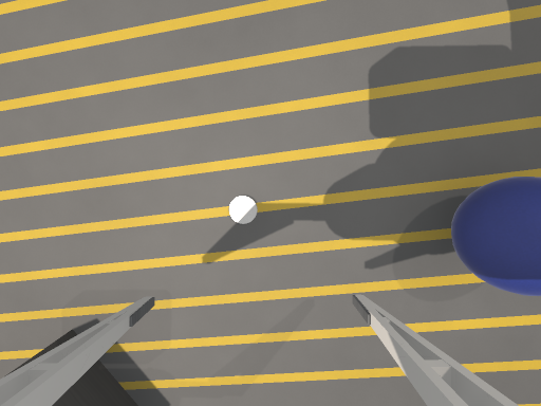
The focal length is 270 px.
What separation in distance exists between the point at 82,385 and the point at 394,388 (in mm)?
202

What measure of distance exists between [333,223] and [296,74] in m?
0.092

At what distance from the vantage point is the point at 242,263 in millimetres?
177

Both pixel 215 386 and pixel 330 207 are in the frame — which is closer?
pixel 330 207

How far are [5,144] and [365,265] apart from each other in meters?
0.251

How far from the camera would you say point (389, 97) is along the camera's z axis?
0.516 ft

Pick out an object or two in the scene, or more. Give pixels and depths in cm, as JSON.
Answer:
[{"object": "ball", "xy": [502, 234], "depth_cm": 11.6}, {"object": "coin", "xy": [243, 209], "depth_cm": 17.0}]

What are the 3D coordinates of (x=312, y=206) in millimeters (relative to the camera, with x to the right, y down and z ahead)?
(26, 2, 168)

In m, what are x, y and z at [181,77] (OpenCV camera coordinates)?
(-0.055, -0.077, 0.167)

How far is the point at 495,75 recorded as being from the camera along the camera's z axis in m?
0.151

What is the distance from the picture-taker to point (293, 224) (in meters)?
0.171

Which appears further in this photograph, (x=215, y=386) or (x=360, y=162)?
(x=215, y=386)

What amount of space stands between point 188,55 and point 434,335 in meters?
0.231

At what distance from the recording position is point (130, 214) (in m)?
0.180

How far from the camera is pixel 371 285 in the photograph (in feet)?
0.559

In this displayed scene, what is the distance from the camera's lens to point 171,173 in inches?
6.86

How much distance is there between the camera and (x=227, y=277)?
179 mm
